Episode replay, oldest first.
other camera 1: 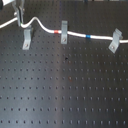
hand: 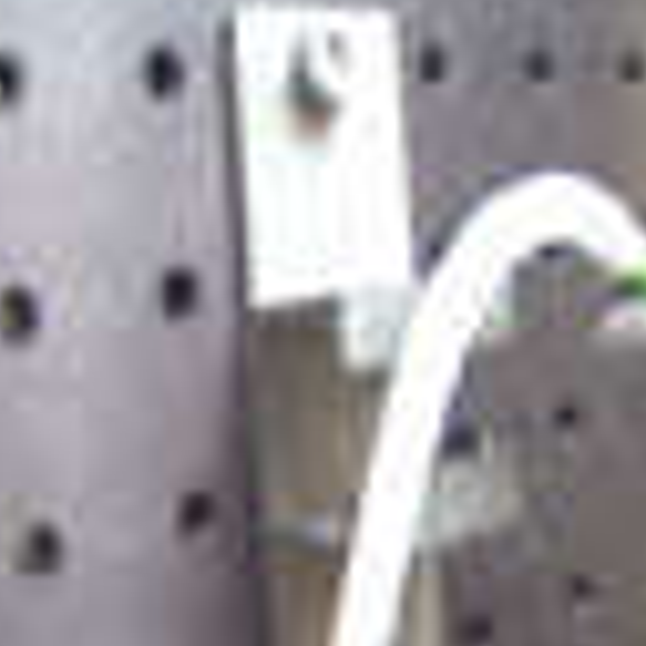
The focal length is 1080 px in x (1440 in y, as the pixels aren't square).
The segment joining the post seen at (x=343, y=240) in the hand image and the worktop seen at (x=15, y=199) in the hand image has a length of 2 in.
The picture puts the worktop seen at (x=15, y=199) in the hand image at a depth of 6 in.
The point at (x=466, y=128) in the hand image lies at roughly 7 in from the camera.
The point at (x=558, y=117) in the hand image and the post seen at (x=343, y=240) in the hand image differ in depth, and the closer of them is the post seen at (x=343, y=240) in the hand image.
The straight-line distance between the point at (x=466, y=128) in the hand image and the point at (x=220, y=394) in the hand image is 2 in.
